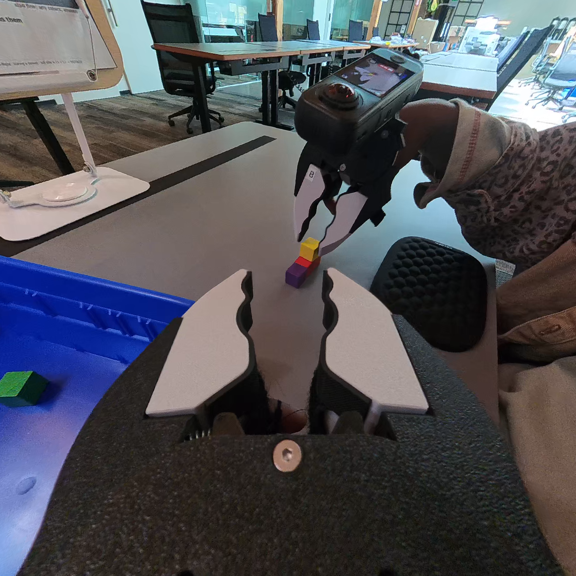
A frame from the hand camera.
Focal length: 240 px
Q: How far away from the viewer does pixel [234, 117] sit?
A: about 3351 millimetres
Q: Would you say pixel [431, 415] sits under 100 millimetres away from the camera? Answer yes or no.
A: yes
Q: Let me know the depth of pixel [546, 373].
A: about 225 millimetres
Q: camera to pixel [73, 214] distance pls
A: about 379 millimetres
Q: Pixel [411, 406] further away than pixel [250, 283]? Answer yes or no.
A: no
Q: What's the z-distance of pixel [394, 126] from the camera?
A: about 194 millimetres
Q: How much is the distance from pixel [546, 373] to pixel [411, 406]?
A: about 270 millimetres
